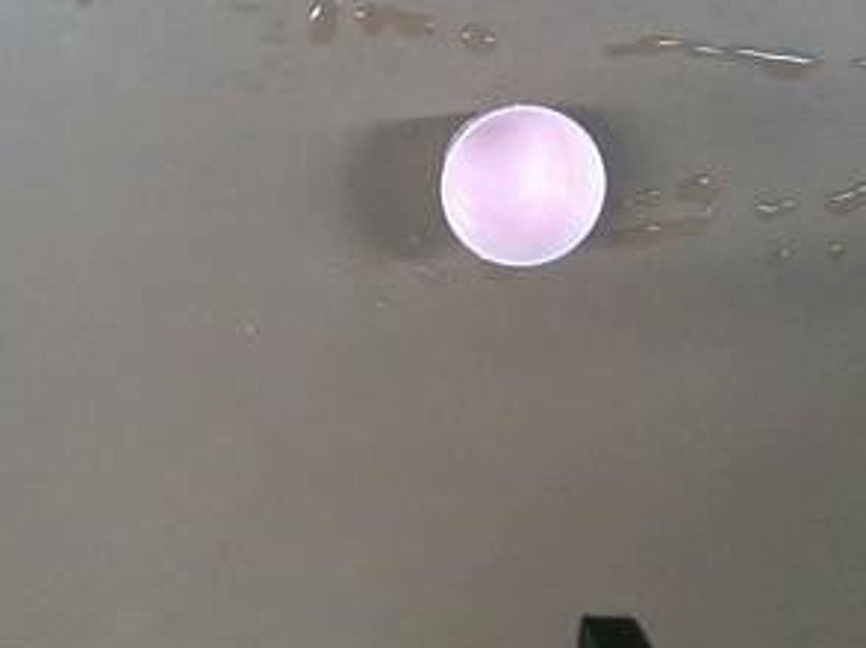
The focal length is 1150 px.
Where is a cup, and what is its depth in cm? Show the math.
Position in the image: (525, 178)
Edge pixels: (444, 201), (603, 170)
Span in the image = √((603 - 444)² + (201 - 170)²) = 162 px
Real span ≈ 8.1 cm
Distance = focal length × real span / span in the image = 1150 × 8.1 / 162 = 57.5 cm
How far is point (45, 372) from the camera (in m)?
0.650
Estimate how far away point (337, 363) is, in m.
0.646
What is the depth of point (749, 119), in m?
0.612
